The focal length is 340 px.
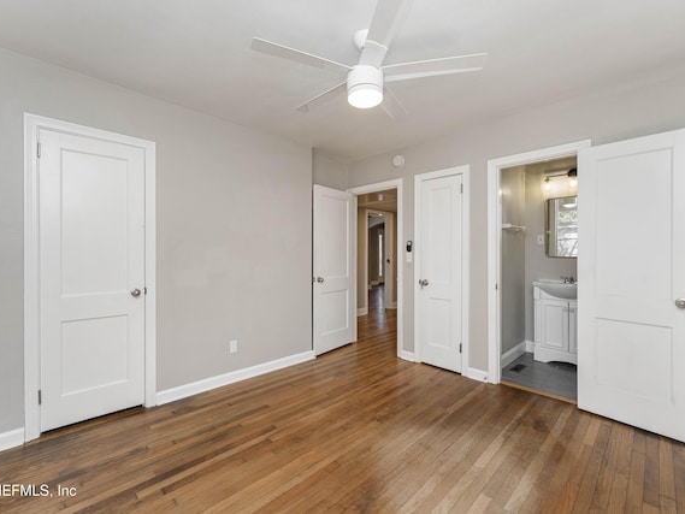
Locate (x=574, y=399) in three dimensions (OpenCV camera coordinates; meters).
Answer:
(2.02, 1.24, 3.02)

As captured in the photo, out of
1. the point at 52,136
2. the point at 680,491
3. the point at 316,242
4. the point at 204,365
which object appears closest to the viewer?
the point at 680,491

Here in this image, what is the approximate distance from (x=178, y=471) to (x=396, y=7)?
264cm

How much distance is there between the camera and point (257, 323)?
3.55 m

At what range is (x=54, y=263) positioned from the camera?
91.2 inches

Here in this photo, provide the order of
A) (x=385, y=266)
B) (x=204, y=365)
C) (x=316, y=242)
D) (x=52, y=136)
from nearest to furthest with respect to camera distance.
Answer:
(x=52, y=136) < (x=204, y=365) < (x=316, y=242) < (x=385, y=266)

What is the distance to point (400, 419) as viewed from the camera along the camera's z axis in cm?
264

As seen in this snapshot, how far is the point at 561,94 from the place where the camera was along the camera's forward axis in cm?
283

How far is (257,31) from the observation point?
1978 millimetres

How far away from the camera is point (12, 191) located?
2142 mm

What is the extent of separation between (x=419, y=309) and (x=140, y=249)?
295 centimetres

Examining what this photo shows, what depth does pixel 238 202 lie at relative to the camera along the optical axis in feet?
11.1

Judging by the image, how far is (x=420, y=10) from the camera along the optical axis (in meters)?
1.79

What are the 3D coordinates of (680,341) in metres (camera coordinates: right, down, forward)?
(2.31, 0.58, 2.40)

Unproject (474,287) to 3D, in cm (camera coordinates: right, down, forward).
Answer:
(135, 31, 351)

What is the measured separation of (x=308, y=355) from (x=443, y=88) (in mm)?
3112

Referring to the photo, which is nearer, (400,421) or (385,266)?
(400,421)

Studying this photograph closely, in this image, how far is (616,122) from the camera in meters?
2.72

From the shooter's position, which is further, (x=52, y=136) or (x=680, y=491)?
(x=52, y=136)

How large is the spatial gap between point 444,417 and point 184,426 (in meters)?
2.01

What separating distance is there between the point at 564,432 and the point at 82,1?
13.2 feet

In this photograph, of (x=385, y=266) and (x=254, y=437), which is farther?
(x=385, y=266)

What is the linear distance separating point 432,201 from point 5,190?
3673 mm
